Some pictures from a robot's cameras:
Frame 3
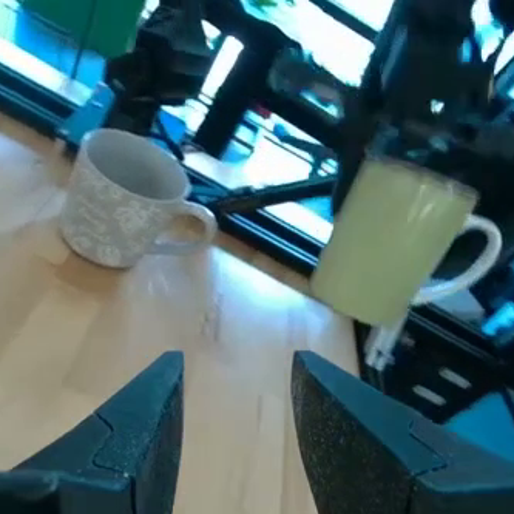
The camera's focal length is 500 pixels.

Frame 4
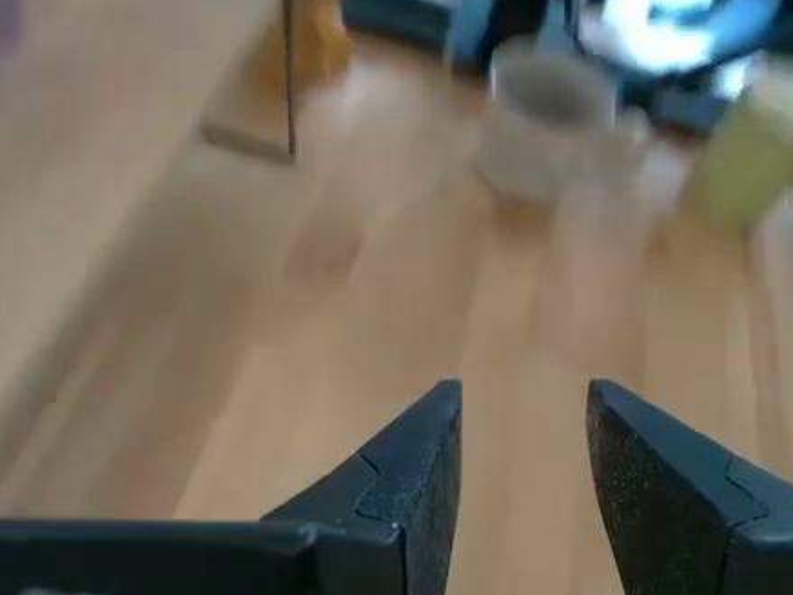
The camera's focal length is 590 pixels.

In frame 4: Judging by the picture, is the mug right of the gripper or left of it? Right.
